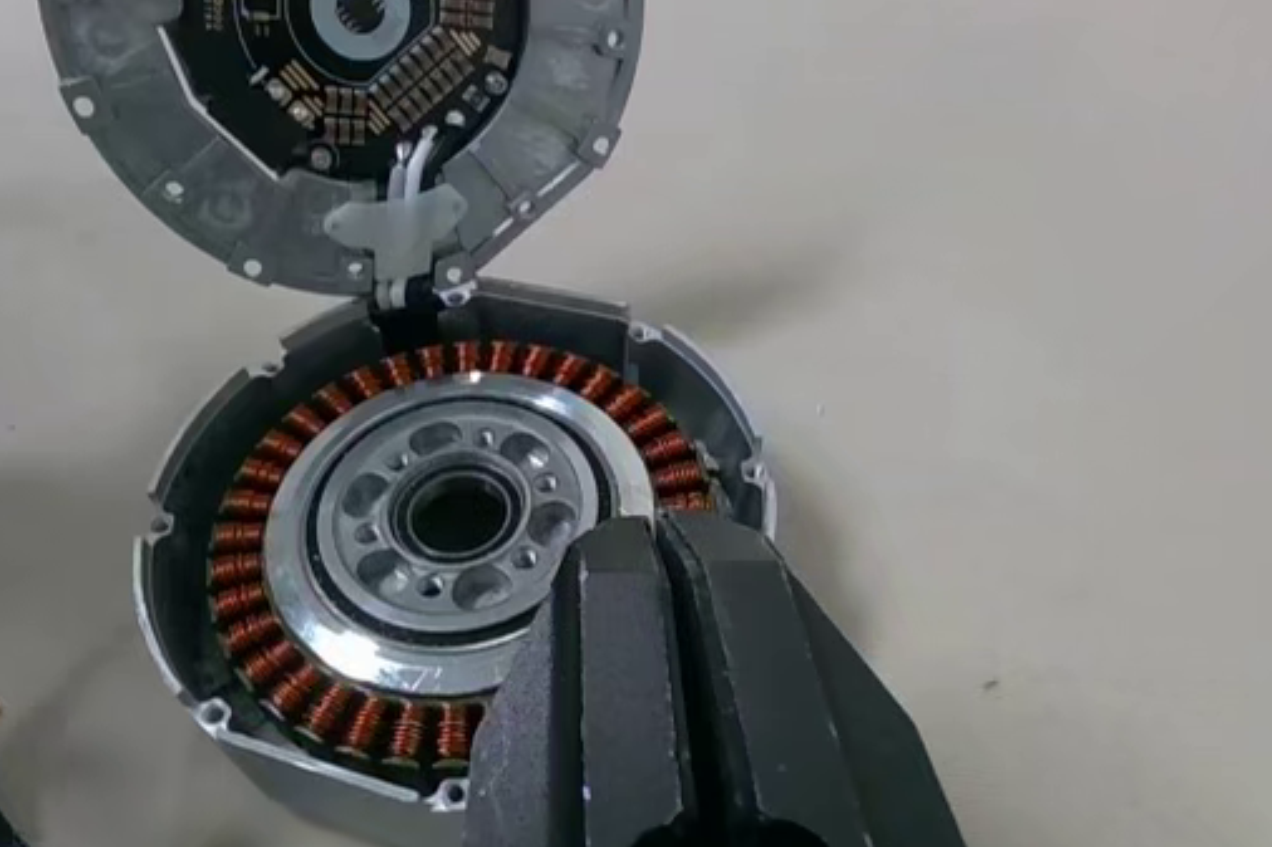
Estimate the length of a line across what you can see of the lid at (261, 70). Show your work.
Actual size ≈ 8.7 cm
Edge pixels: (59, 70), (634, 70)
Size in pixels = 634 - 59 = 575 px
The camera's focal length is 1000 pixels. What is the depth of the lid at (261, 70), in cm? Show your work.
Distance from the camera = focal length × actual size / size in pixels = 1000 × 8.7 / 575 = 15.1 cm
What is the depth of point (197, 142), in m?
0.148
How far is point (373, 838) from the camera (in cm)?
13.9
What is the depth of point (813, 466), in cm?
18.0
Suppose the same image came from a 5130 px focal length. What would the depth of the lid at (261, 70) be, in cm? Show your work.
Distance from the camera = focal length × actual size / size in pixels = 5130 × 8.7 / 575 = 77.6 cm
